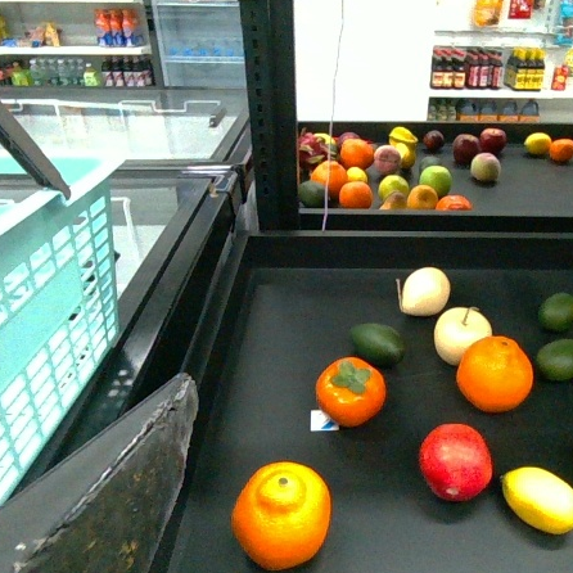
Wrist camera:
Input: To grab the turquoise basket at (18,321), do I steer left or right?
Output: left
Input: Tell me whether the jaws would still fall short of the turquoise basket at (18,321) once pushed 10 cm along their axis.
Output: Yes.
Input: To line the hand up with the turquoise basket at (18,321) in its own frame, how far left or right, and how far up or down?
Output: Left: 24.6 cm / down: 13.2 cm.
